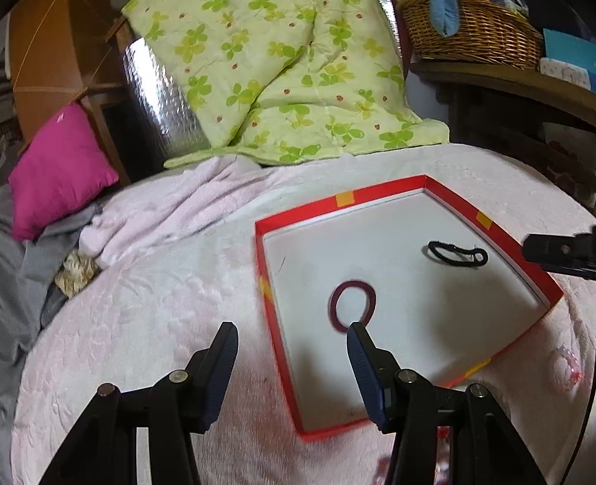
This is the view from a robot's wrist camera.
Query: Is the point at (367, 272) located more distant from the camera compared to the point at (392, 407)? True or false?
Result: True
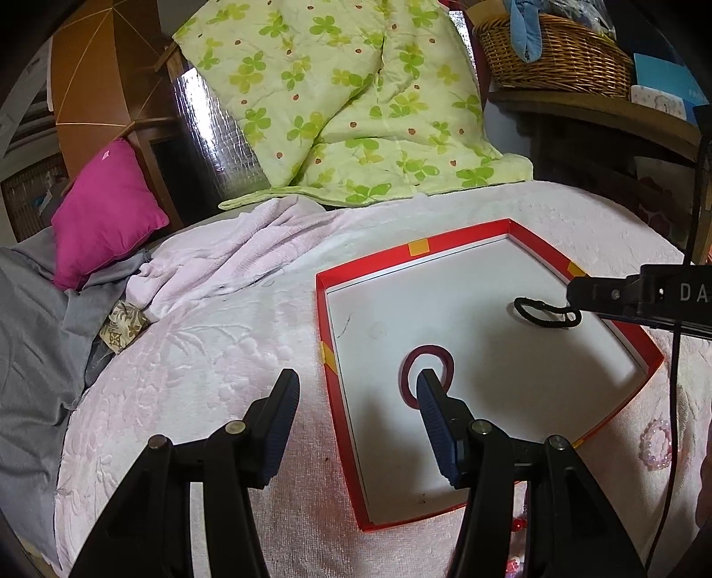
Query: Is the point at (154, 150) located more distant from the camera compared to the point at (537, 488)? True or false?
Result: True
